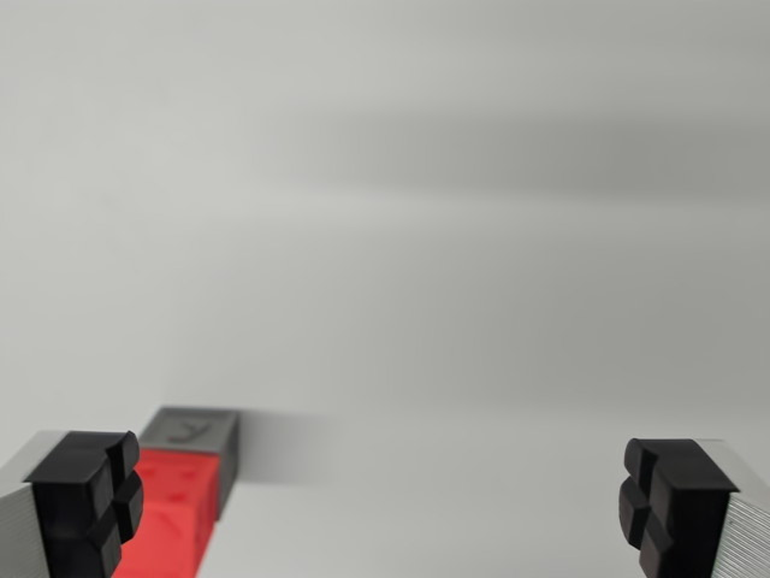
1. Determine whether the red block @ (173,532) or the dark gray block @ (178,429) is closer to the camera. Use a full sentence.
Between the red block @ (173,532) and the dark gray block @ (178,429), the one closer to the camera is the red block.
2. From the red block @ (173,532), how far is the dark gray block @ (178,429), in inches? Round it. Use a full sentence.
Going straight from the red block @ (173,532) to the dark gray block @ (178,429) covers 3 inches.
